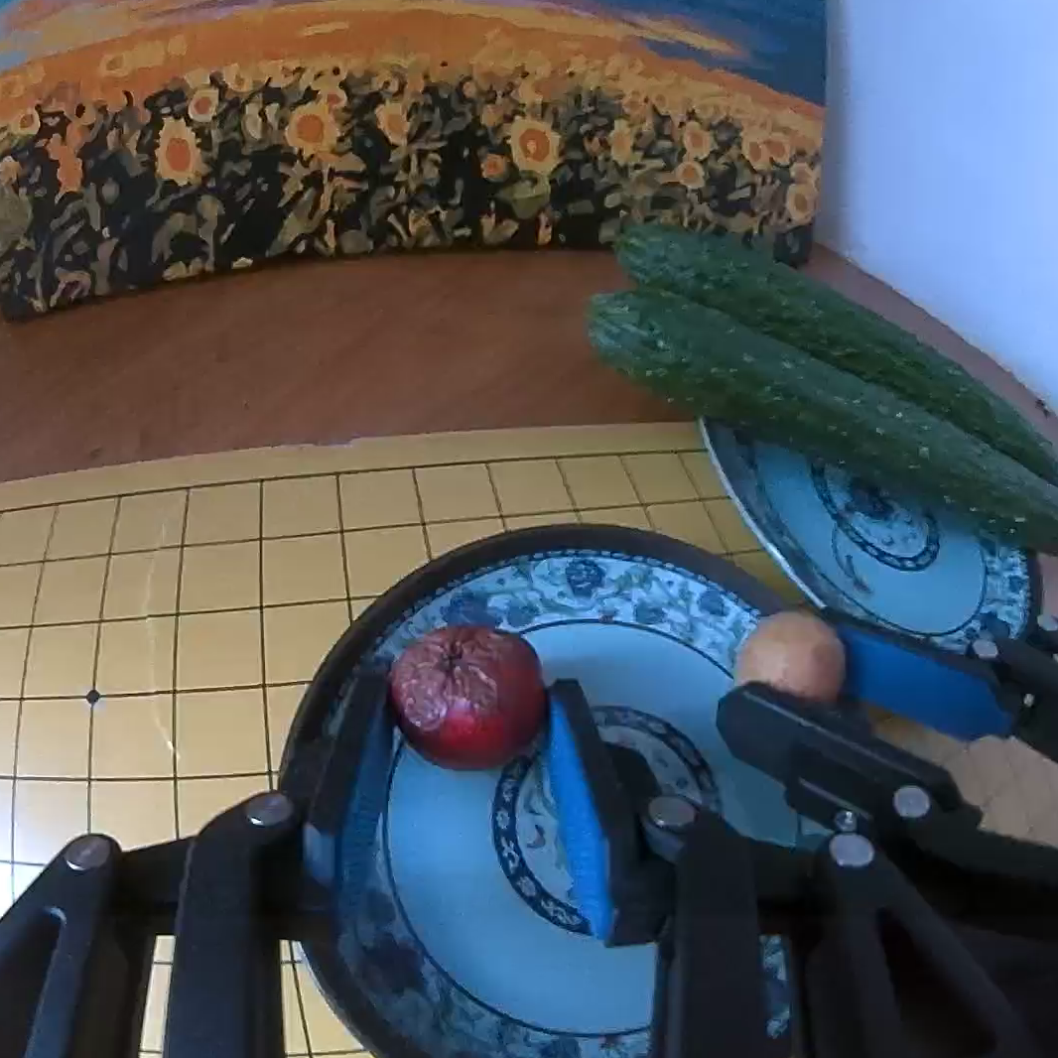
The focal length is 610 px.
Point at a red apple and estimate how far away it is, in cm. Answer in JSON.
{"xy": [467, 686], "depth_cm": 10.6}
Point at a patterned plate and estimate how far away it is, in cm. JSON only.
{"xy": [864, 552], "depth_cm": 18.2}
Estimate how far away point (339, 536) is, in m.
0.170
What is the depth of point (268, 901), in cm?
6.4
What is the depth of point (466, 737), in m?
0.105
